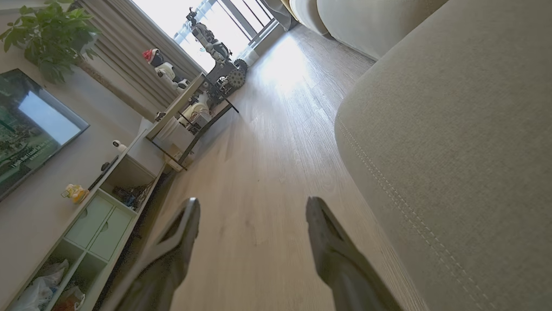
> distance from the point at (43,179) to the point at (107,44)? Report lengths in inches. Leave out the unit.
91.0
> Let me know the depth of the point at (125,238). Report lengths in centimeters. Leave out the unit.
171.9
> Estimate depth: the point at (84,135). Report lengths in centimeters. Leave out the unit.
237.7
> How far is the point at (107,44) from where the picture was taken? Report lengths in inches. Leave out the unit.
132.5
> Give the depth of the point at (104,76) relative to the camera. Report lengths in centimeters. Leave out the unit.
286.2
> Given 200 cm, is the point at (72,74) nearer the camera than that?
no
